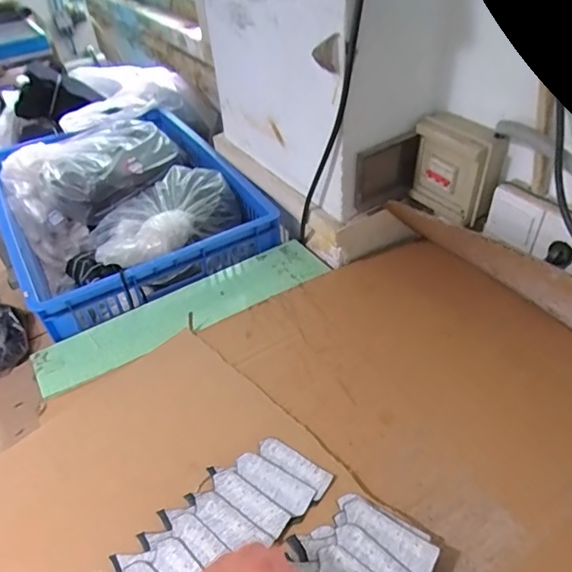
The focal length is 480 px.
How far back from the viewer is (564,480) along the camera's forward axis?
0.574m

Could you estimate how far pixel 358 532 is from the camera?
1.693 ft

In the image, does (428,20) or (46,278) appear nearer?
(428,20)

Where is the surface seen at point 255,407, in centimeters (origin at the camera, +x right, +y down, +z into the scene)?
(-4.3, 17.0, 67.0)

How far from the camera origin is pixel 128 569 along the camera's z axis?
516 millimetres

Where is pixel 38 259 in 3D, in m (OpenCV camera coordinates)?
(-0.571, -0.062, 1.107)

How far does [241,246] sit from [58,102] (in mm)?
743

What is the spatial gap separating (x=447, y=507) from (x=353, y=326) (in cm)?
29.5

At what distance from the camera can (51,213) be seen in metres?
1.081

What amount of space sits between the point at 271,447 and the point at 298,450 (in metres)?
0.034

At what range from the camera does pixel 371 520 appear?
52.9 centimetres

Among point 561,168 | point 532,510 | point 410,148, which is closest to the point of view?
point 532,510

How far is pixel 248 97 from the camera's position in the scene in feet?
3.121

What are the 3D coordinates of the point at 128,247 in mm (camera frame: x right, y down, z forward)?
(-299, -73, 913)

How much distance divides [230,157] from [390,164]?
1.278 feet

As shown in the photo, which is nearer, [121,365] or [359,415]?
[359,415]

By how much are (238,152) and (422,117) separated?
39.6 centimetres

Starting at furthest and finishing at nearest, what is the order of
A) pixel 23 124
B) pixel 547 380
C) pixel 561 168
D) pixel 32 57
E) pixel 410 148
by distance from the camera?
pixel 32 57
pixel 23 124
pixel 410 148
pixel 547 380
pixel 561 168

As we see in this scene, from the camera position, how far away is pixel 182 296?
0.900 metres

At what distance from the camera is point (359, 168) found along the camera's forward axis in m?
0.779

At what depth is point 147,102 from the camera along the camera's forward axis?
4.328 ft

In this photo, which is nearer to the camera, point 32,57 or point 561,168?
point 561,168

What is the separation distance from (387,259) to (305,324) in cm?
23.2
